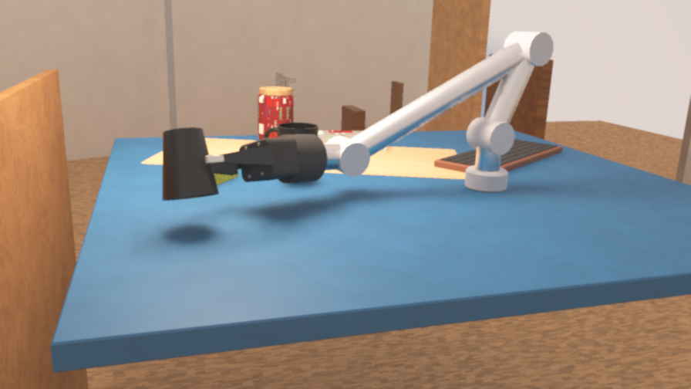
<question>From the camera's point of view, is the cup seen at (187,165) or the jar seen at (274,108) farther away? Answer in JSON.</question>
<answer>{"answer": "jar"}</answer>
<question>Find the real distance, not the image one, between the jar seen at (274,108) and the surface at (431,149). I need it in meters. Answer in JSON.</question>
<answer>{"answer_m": 0.378}</answer>
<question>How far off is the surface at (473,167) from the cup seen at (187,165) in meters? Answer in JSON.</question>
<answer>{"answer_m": 0.532}</answer>
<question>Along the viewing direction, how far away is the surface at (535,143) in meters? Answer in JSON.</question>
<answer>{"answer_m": 1.441}</answer>
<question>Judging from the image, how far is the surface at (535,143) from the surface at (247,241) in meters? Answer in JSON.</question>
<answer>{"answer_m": 0.885}</answer>
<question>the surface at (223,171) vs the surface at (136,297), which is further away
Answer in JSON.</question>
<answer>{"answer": "surface at (223,171)"}</answer>
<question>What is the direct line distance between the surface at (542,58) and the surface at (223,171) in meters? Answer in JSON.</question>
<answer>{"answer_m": 0.573}</answer>
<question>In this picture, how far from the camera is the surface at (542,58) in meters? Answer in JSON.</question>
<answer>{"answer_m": 1.043}</answer>
